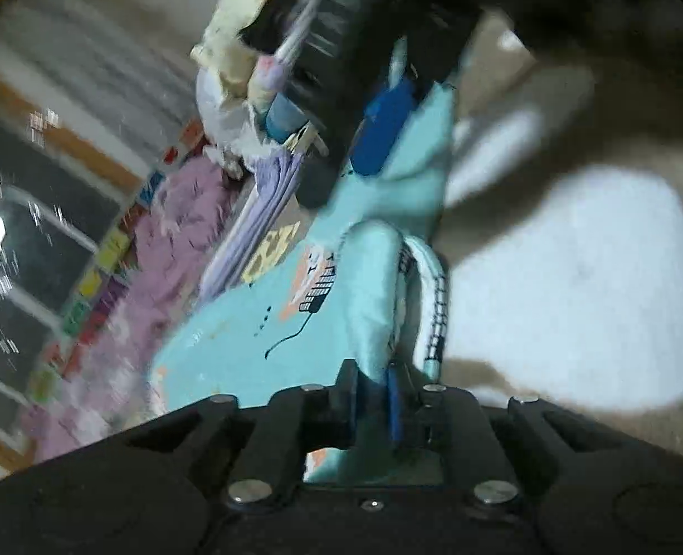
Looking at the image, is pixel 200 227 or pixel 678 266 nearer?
pixel 678 266

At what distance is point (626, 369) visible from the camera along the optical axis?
3.37 inches

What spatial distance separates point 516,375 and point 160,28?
2.321 metres

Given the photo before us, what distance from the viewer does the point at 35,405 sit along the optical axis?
4.585 feet

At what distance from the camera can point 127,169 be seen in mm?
1714

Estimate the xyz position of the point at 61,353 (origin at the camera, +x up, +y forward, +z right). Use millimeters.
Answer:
(-330, 1492, -1237)

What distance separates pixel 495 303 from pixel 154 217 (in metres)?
1.714

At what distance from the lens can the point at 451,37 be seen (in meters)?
0.157

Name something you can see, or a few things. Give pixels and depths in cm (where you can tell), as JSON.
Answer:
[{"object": "dark window", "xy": [10, 249]}, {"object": "folded lavender cloth", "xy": [272, 204], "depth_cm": 56.6}, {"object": "purple blanket", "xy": [166, 249], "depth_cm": 153.0}, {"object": "turquoise printed garment", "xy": [283, 316]}]

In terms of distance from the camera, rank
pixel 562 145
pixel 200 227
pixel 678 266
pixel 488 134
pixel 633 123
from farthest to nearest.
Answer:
pixel 200 227
pixel 488 134
pixel 562 145
pixel 633 123
pixel 678 266

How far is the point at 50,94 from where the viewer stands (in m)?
1.493

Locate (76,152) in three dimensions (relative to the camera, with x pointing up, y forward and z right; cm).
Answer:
(58.2, 161.9, -127.6)

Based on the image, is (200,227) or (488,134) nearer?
(488,134)

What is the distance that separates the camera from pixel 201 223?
1429 millimetres

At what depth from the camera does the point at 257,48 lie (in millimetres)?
513

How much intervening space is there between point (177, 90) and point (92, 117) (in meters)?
0.442

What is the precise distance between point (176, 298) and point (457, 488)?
145.9cm

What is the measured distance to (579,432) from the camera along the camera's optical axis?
72mm
